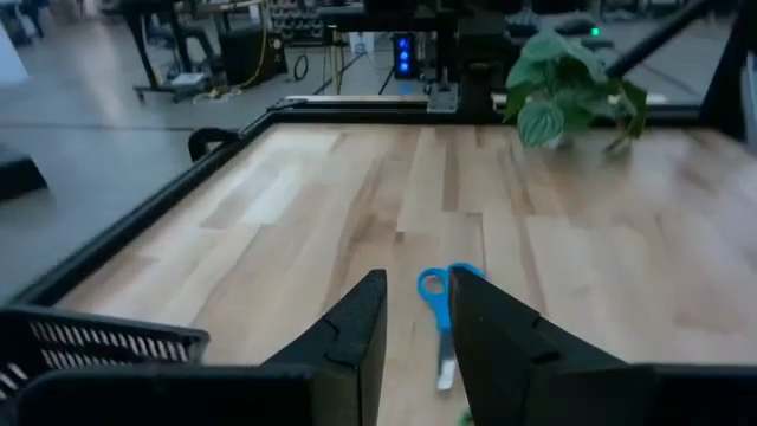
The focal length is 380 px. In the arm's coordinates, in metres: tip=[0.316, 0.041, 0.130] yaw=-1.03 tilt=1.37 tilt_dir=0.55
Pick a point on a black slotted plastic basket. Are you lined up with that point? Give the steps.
Black slotted plastic basket: pixel (53, 339)
Spot straight below the gripper: below the image
Error right in the image ~ -0.230 m
Error up in the image ~ 0.085 m
Image right, in the arm's axes = (cos(yaw), sin(yaw)) = (cos(-1.03), sin(-1.03)) = (0.515, -0.857)
Image up, in the arm's axes = (-sin(yaw), cos(yaw)) = (0.857, 0.515)
Move = error right * image right + error up * image up = -0.230 * (0.515, -0.857) + 0.085 * (0.857, 0.515) = (-0.046, 0.241) m
New position = tip + move = (0.316, 0.041) + (-0.046, 0.241) = (0.270, 0.282) m
Length of the move = sqrt((-0.046)**2 + 0.241**2) = 0.245 m
Lined up (within 0.02 m)? 0.245 >= 0.02, so no
